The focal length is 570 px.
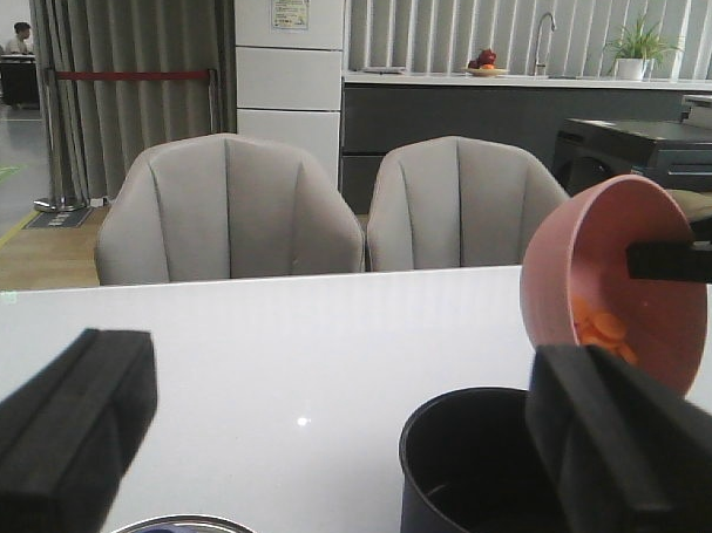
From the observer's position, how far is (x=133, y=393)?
0.09 m

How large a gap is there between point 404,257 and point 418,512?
0.87m

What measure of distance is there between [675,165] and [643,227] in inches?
75.32

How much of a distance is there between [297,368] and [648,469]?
0.60 meters

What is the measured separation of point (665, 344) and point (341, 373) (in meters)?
0.37

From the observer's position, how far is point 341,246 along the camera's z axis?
113.2 cm

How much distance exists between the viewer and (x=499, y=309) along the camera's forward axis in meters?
0.84

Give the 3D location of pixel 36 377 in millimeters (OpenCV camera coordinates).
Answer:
(-45, 16, 83)

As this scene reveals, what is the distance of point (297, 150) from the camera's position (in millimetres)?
1206

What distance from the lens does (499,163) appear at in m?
1.28

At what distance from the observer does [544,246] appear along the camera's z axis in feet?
1.02

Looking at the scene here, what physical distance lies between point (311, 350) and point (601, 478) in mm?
635

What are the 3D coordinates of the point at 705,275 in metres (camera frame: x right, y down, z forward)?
(0.197, 0.005, 0.331)

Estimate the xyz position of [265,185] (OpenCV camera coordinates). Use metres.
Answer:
(-0.186, -0.166, 1.174)

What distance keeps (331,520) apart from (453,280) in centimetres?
54.0

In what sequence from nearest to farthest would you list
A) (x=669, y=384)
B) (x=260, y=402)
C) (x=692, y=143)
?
1. (x=669, y=384)
2. (x=260, y=402)
3. (x=692, y=143)

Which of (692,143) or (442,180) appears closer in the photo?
(442,180)

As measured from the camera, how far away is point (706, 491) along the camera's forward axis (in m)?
0.07

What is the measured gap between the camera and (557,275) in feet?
0.96

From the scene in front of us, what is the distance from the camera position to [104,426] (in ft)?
0.26

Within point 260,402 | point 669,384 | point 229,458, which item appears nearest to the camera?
point 669,384

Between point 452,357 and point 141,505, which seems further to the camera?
point 452,357

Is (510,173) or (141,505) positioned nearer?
(141,505)
